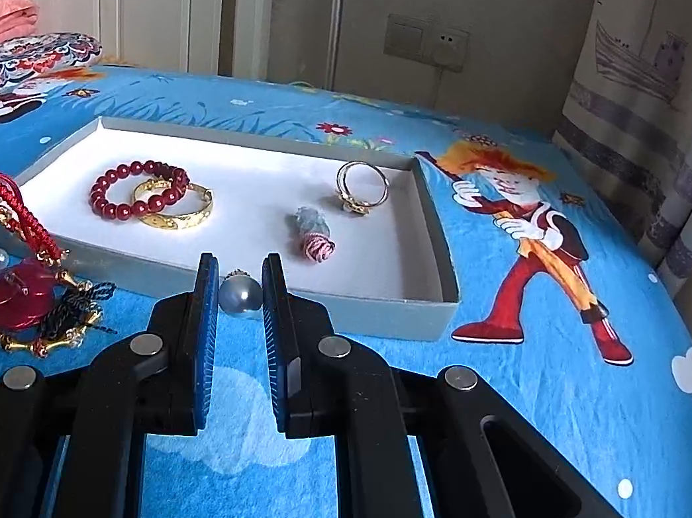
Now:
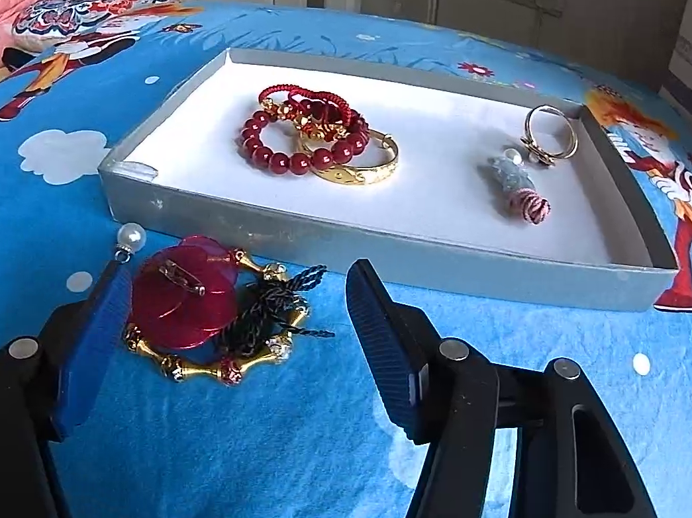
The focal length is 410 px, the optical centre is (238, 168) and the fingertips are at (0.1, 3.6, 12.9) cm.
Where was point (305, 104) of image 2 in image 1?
[149, 165]
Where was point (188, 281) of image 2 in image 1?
[20, 285]
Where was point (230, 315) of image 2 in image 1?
[47, 311]
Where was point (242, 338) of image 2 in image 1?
[50, 327]
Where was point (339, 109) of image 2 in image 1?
[169, 169]
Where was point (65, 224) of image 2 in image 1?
out of view
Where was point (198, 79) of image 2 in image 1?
[70, 142]
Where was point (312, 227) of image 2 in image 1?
[116, 258]
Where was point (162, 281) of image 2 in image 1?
[5, 285]
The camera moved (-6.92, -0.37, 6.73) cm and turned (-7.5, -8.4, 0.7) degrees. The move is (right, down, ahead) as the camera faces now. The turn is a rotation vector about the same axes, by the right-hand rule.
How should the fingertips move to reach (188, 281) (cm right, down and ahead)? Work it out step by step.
Same point in image 1: (20, 285)
Lens distortion: too large to triangulate
Depth ≈ 14.6 cm
Right of the camera ≈ -1.9 cm
Down from the camera ≈ 4.2 cm
Offset = (right, down, depth) - fingertips = (-1.9, 4.2, 14.6) - (0.1, 3.6, 12.9) = (-2.0, 0.6, 1.7) cm
Would the fingertips close on that exact spot? maybe
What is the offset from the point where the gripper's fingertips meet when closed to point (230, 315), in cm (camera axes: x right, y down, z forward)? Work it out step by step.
Same point in image 1: (47, 311)
Lens distortion: too large to triangulate
Depth ≈ 14.1 cm
Right of the camera ≈ -0.3 cm
Down from the camera ≈ 5.3 cm
Offset = (right, down, depth) - fingertips = (-0.3, 5.3, 14.1) - (0.1, 3.6, 12.9) = (-0.4, 1.7, 1.2) cm
Would the fingertips close on that exact spot? no
